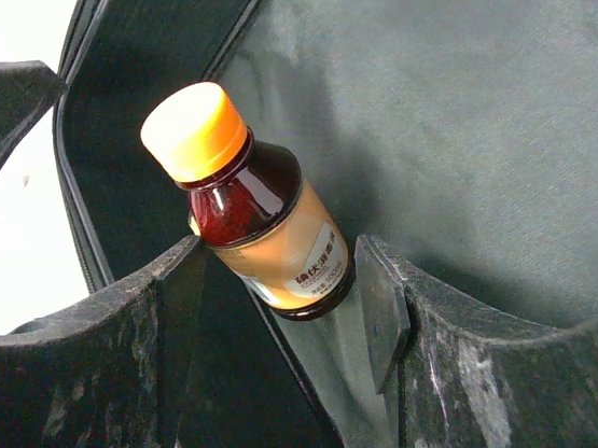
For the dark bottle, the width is 0.040 meters.
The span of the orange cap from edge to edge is 0.027 meters.
